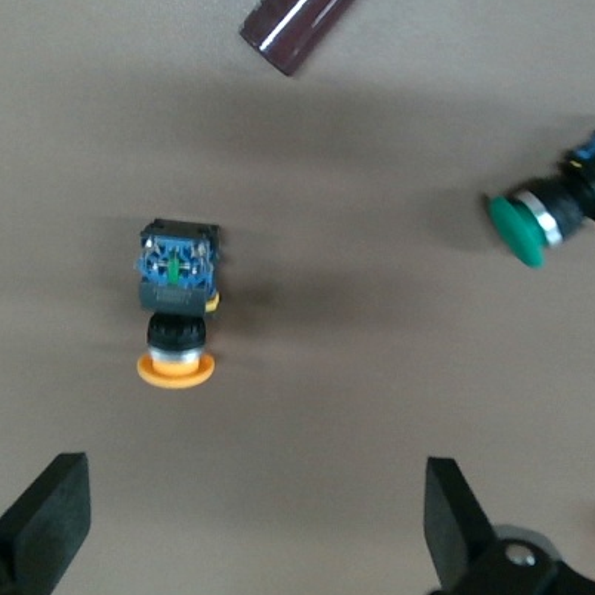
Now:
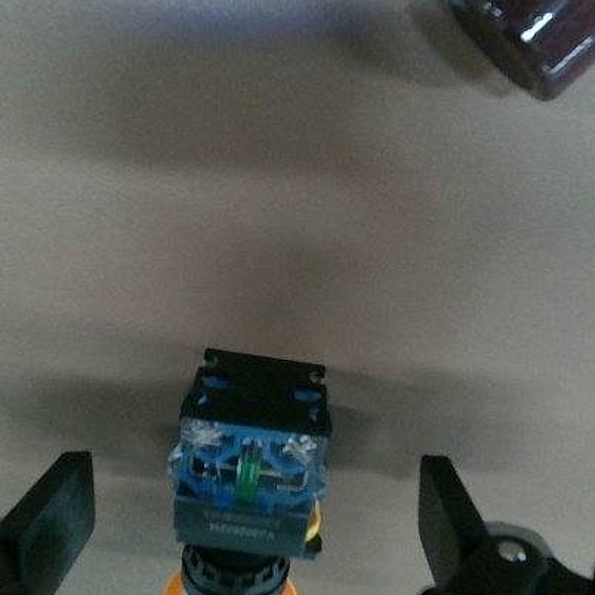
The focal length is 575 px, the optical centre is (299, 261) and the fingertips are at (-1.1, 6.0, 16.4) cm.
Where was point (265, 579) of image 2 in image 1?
[189, 333]
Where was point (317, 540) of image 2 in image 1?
[217, 318]
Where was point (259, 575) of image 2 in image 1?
[185, 329]
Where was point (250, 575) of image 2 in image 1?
[180, 328]
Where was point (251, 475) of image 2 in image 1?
[174, 267]
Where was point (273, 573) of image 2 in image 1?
[193, 330]
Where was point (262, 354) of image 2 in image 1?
[185, 219]
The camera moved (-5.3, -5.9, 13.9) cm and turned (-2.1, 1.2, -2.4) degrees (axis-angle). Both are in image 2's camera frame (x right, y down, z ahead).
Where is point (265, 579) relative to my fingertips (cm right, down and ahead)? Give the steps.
In image 1: (189, 333)
Lens distortion: small
With the camera's turn undone = (189, 333) rotated by (2.1, -1.2, 2.4) degrees = (174, 307)
Shift in y = 307 - 579 = -272 px
Pixels from centre = 307 - 261 = 46 px
Depth = (focal length * move down - pixels from centre * move ahead) / shift = (575 * (-5.9) - 46 * 13.9) / (-272) = (-3392.5 - 639.4) / (-272) = -4031.9 / (-272) = 14.8 cm
Right of the camera = (x - centre x) * depth / focal length = (265 - 299) * 14.8 / 575 = -0.9 cm
Down from the camera = (y - centre y) * depth / focal length = (579 - 261) * 14.8 / 575 = 8.2 cm
From the fingertips = (right, down, depth) - fingertips = (-0.9, 8.2, 14.8) - (-1.1, 6.0, 16.4) = (0.2, 2.2, -1.6) cm
Between the fingers? no
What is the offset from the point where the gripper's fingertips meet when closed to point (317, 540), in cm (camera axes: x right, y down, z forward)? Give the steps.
In image 1: (217, 318)
Lens distortion: small
With the camera's turn undone = (217, 318) rotated by (2.1, -1.2, 2.4) degrees = (203, 293)
Shift in y = 293 - 540 = -247 px
Pixels from centre = 293 - 261 = 32 px
Depth = (focal length * move down - pixels from centre * move ahead) / shift = (575 * (-5.9) - 32 * 13.9) / (-247) = (-3392.5 - 444.8) / (-247) = -3837.3 / (-247) = 15.5 cm
Right of the camera = (x - centre x) * depth / focal length = (317 - 299) * 15.5 / 575 = 0.5 cm
Down from the camera = (y - centre y) * depth / focal length = (540 - 261) * 15.5 / 575 = 7.5 cm
From the fingertips = (right, down, depth) - fingertips = (0.5, 7.5, 15.5) - (-1.1, 6.0, 16.4) = (1.6, 1.5, -0.9) cm
Between the fingers? maybe
